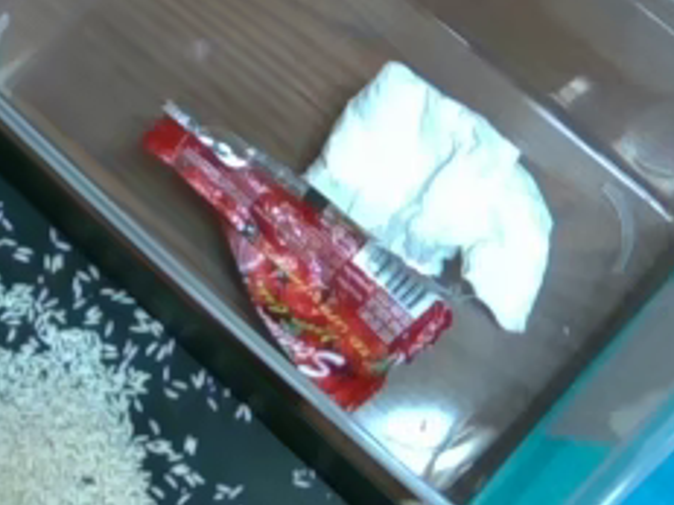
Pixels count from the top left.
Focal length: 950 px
depth from camera for the point at [453, 418]
approximately 41.0 cm

what depth is the point at [547, 62] at
approximately 41.7 cm

the point at [293, 39] further than 21 cm from cam
Answer yes or no.
yes

How far would I have to move to get from the point at [284, 138] to the point at [529, 389] in a straight line?
approximately 14.6 cm

Judging from the image, how far is the point at [7, 477] from the point at [453, 418]?
approximately 18.6 cm

